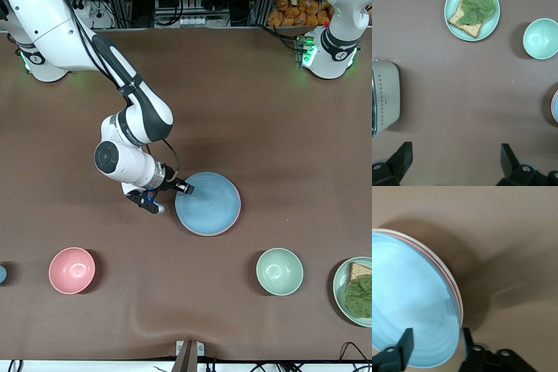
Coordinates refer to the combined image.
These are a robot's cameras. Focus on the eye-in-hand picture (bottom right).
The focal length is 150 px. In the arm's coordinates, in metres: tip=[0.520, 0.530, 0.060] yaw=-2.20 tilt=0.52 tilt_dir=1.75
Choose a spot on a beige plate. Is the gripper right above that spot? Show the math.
Beige plate: at (429, 252)
Spot straight below the gripper: (448, 315)
Gap right in the image ≈ -0.020 m
Gap up in the image ≈ 0.080 m
Image right, in the arm's axes = (cos(yaw), sin(yaw)) = (cos(-2.20), sin(-2.20)) = (-0.589, -0.808)
Image up, in the arm's axes = (-sin(yaw), cos(yaw)) = (0.808, -0.589)
Move = gap right × image right + gap up × image up = -0.020 × (-0.589, -0.808) + 0.080 × (0.808, -0.589) = (0.076, -0.031) m
Goal = tip + move = (0.520, 0.530) + (0.076, -0.031) = (0.596, 0.499) m
Length of the move = √(0.076² + (-0.031)²) = 0.082 m
Lined up (within 0.02 m)? 0.082 ≥ 0.02, so no
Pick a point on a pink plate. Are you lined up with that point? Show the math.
Pink plate: at (450, 283)
Spot straight below the gripper: (448, 315)
Gap right in the image ≈ 0.005 m
Gap up in the image ≈ 0.051 m
Image right, in the arm's axes = (cos(yaw), sin(yaw)) = (cos(-2.20), sin(-2.20)) = (-0.589, -0.808)
Image up, in the arm's axes = (-sin(yaw), cos(yaw)) = (0.808, -0.589)
Move = gap right × image right + gap up × image up = 0.005 × (-0.589, -0.808) + 0.051 × (0.808, -0.589) = (0.038, -0.034) m
Goal = tip + move = (0.520, 0.530) + (0.038, -0.034) = (0.558, 0.496) m
Length of the move = √(0.038² + (-0.034)²) = 0.051 m
Lined up (within 0.02 m)? 0.051 ≥ 0.02, so no
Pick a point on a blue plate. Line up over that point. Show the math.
Blue plate: at (392, 298)
Spot straight below the gripper: (448, 315)
Gap right in the image ≈ -0.090 m
Gap up in the image ≈ 0.001 m
Image right, in the arm's axes = (cos(yaw), sin(yaw)) = (cos(-2.20), sin(-2.20)) = (-0.589, -0.808)
Image up, in the arm's axes = (-sin(yaw), cos(yaw)) = (0.808, -0.589)
Move = gap right × image right + gap up × image up = -0.090 × (-0.589, -0.808) + 0.001 × (0.808, -0.589) = (0.054, 0.072) m
Goal = tip + move = (0.520, 0.530) + (0.054, 0.072) = (0.574, 0.602) m
Length of the move = √(0.054² + 0.072²) = 0.090 m
Lined up to begin with (within 0.02 m)? 0.090 ≥ 0.02, so no
